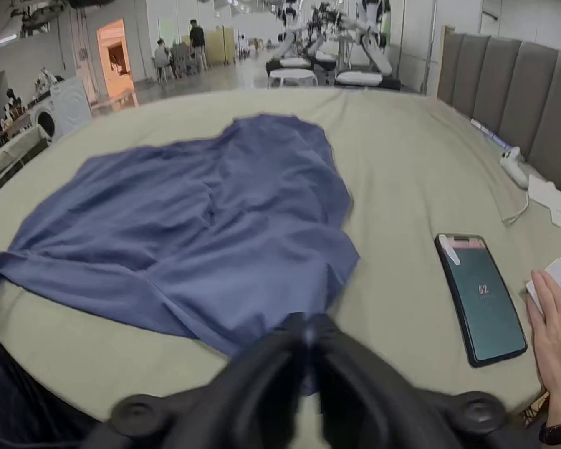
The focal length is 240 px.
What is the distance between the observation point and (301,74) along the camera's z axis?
1.365 metres

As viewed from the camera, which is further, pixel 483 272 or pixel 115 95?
pixel 115 95

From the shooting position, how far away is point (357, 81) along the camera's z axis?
205.0 cm

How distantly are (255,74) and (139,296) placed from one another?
5322mm

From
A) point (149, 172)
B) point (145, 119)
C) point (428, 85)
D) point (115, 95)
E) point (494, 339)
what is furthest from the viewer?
point (115, 95)

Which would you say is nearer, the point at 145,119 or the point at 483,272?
the point at 483,272

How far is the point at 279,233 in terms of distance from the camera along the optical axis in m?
0.258

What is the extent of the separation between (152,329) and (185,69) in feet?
23.586

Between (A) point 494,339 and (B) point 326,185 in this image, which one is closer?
(A) point 494,339

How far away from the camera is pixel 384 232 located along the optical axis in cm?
27.3

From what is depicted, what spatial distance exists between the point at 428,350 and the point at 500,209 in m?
0.303

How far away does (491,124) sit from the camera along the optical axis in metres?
0.527

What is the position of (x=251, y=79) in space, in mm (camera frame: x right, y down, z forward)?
(-629, -2763, 4026)

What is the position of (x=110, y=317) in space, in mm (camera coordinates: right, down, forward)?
(-187, 100, 206)

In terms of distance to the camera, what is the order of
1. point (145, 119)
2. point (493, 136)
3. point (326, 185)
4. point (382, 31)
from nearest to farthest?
point (326, 185) → point (493, 136) → point (145, 119) → point (382, 31)

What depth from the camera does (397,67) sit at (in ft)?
10.745

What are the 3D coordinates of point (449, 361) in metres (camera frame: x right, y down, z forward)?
(0.145, 0.124, 0.151)

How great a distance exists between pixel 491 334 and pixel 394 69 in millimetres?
4703

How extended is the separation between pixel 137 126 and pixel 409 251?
893 mm

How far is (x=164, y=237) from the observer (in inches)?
10.95

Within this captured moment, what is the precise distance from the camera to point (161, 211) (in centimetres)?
31.6

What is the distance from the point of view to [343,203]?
1.012ft

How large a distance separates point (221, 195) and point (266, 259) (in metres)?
0.141
